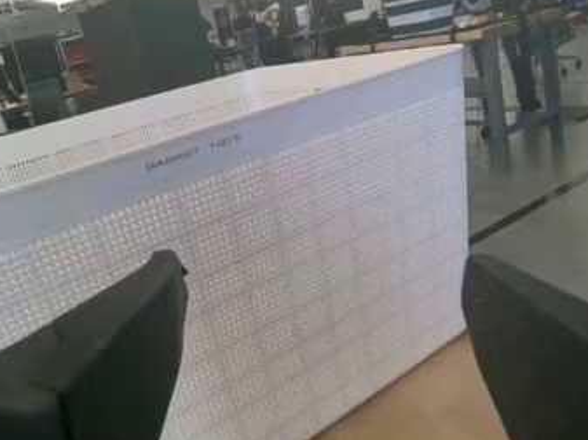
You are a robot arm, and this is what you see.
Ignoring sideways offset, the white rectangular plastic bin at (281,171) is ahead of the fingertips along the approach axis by twenty centimetres.
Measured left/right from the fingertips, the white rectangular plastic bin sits one centimetre to the left.
